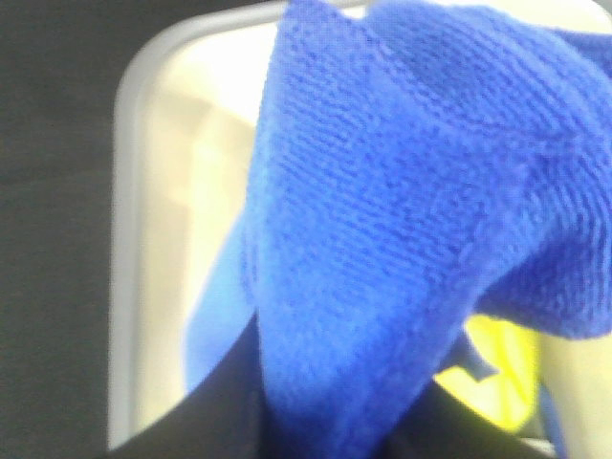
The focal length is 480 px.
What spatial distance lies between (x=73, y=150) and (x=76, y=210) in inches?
2.50

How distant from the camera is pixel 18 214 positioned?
46.8 centimetres

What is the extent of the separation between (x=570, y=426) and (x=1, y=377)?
458 millimetres

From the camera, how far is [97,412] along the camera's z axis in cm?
41.5

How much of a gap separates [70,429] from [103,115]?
294mm

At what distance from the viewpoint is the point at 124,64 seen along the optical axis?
0.50 meters

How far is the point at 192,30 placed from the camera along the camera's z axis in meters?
0.27

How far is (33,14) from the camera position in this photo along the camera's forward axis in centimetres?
52.3

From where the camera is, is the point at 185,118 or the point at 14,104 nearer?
the point at 185,118

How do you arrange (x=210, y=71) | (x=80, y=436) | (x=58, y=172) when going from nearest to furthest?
1. (x=210, y=71)
2. (x=80, y=436)
3. (x=58, y=172)

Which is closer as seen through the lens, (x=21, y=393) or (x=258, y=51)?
(x=258, y=51)

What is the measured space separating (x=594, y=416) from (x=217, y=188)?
0.29 meters

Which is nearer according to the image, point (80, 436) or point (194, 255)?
point (194, 255)

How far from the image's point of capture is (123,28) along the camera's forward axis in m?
0.51

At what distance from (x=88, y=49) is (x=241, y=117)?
0.885 ft

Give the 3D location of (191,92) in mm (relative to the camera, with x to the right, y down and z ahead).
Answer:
(-68, -72, 287)

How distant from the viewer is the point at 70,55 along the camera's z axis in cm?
50.8

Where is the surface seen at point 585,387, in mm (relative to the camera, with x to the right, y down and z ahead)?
(174, 109, 300)

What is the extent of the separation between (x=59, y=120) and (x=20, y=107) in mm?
48

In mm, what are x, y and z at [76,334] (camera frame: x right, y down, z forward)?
(-206, 109, 433)

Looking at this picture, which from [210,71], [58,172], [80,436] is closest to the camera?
[210,71]

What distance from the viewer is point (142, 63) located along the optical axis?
26.2 centimetres

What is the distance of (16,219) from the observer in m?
0.47
